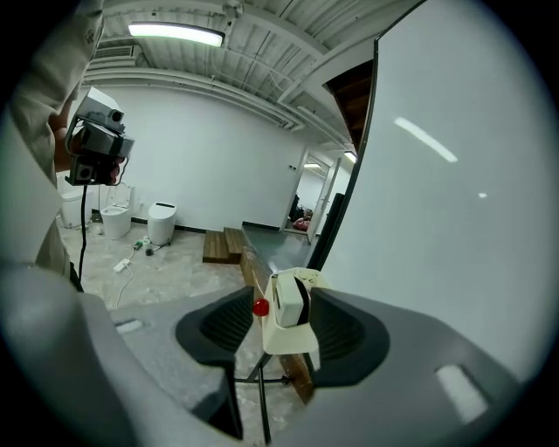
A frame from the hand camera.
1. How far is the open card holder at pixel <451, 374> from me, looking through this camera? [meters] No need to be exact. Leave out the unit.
No open card holder in this image.
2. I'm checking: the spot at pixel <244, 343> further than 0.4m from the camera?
Yes.
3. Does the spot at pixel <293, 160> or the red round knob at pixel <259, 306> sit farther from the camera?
spot at pixel <293, 160>
